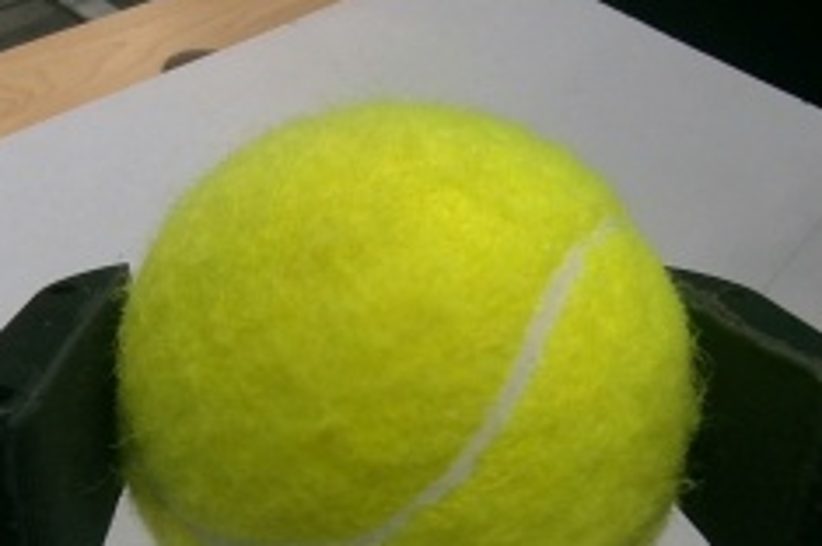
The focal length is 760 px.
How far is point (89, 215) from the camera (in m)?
0.325
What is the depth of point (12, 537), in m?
0.078
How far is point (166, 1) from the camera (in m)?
0.491
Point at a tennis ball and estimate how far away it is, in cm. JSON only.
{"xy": [407, 407], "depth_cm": 7.5}
